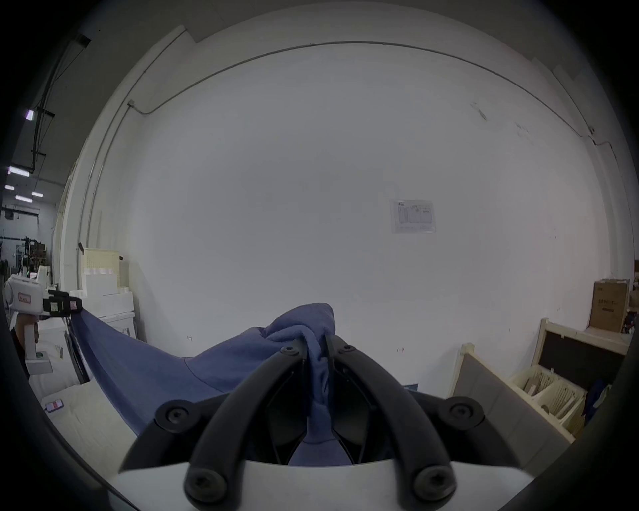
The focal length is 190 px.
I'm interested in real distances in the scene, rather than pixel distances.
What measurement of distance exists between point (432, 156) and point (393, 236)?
523 millimetres

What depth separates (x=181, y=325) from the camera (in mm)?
993

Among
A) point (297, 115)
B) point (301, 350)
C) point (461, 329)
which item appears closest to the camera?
point (301, 350)

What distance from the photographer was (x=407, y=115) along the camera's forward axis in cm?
83.9

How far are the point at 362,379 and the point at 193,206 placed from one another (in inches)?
51.60

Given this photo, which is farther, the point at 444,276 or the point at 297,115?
the point at 297,115

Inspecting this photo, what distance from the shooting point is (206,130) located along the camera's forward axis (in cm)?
104.7

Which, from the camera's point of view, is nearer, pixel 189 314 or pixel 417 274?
pixel 417 274

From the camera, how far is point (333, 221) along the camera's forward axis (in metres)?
0.876

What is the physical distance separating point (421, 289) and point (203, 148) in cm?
160.8

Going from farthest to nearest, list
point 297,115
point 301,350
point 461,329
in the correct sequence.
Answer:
point 297,115, point 461,329, point 301,350

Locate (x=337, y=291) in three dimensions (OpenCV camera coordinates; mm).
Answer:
(83, 163, 859)

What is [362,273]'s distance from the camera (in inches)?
33.30

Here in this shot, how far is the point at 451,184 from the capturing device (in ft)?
2.602

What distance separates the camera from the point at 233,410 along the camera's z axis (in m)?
0.044

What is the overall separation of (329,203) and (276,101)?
0.846 metres

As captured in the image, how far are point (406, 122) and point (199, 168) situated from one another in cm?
133.5

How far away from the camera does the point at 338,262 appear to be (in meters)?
0.865

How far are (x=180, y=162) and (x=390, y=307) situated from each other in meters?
1.699

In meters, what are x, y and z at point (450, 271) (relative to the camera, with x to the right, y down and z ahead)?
(0.638, 0.075, 0.780)

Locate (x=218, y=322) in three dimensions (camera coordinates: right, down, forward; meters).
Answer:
(-0.580, 0.383, 0.945)

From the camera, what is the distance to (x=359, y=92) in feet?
2.913

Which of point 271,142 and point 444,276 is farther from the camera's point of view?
point 271,142
